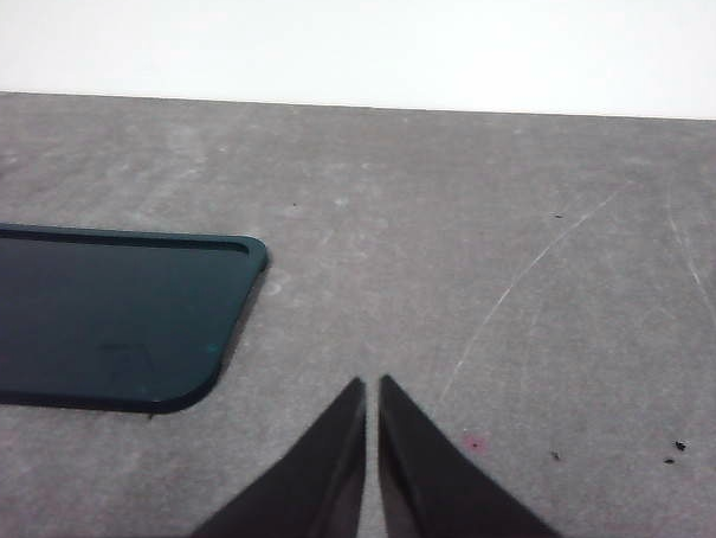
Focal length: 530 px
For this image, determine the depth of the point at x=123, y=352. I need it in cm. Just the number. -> 30.0
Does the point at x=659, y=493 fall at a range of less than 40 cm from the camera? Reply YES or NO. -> YES
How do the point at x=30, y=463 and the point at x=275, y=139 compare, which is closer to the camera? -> point at x=30, y=463
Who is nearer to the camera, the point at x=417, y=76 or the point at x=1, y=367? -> point at x=1, y=367
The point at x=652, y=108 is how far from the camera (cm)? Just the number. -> 65.8
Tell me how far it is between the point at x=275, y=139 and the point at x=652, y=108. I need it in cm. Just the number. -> 46.6
